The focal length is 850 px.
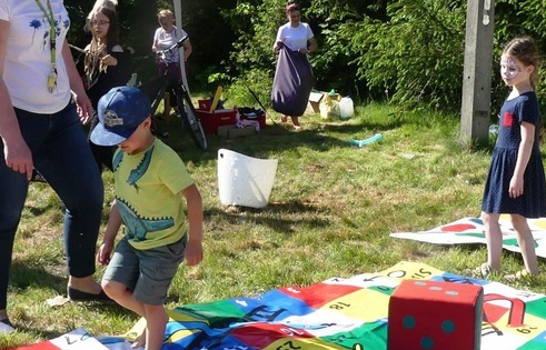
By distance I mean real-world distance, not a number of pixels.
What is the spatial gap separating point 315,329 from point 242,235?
2131 mm

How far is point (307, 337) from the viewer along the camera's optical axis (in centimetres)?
388

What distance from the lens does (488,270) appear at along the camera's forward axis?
16.9 feet

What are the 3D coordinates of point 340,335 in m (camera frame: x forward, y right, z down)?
(4.01, 0.31, 0.74)

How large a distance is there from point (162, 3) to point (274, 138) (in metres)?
9.16

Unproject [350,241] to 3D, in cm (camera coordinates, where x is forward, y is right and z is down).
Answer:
(602, 54, 47)

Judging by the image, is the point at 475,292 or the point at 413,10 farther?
the point at 413,10

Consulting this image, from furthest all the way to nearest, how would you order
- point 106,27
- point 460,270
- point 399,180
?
point 399,180, point 106,27, point 460,270

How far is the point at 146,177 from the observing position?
11.2 feet

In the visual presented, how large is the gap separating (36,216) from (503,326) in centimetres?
393

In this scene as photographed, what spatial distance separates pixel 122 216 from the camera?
3585mm

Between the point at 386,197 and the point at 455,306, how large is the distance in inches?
162

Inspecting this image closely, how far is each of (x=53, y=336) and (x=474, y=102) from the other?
20.7 feet

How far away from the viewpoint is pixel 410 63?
11.3 m

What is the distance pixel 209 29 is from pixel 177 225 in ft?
49.5

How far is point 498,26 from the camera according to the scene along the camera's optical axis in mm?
11173

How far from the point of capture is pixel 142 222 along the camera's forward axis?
3.48m

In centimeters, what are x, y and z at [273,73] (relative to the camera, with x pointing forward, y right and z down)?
(1499, 0, -178)

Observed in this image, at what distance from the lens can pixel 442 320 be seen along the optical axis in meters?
3.46

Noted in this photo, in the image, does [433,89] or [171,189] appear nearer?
[171,189]

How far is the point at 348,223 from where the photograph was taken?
6.51m

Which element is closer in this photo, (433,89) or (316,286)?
(316,286)

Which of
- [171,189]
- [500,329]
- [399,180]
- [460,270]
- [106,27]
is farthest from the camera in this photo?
[399,180]
